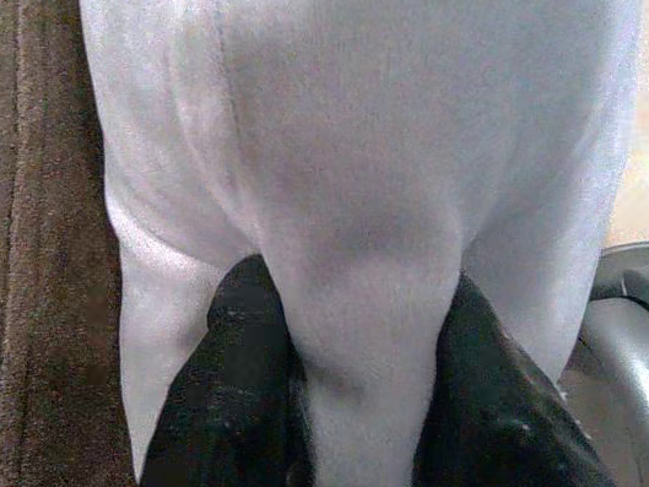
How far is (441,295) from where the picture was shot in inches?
2.57

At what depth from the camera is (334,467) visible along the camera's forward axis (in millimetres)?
67

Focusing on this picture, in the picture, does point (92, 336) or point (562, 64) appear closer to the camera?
point (562, 64)

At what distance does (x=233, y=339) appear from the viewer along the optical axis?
0.062 m

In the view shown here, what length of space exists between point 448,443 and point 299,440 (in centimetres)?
2.0

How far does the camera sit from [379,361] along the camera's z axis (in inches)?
2.51

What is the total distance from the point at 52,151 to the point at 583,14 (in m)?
0.115

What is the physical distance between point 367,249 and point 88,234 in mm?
93

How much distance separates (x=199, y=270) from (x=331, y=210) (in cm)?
5.5

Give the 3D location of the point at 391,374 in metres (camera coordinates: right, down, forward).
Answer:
(0.008, 0.017, 0.064)

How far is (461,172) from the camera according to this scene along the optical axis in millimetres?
65

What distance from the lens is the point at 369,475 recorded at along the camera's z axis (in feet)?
0.218

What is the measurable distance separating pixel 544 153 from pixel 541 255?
34 millimetres

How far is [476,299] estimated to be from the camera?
0.222 ft

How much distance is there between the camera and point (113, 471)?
127mm

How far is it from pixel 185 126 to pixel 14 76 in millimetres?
79

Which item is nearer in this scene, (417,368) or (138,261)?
(417,368)

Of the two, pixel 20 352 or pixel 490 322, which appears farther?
pixel 20 352

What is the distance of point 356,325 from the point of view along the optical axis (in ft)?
0.209

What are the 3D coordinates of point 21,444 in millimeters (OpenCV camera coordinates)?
(-68, 45, 109)

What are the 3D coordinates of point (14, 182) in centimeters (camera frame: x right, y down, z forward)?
(-7.4, -1.5, 11.7)
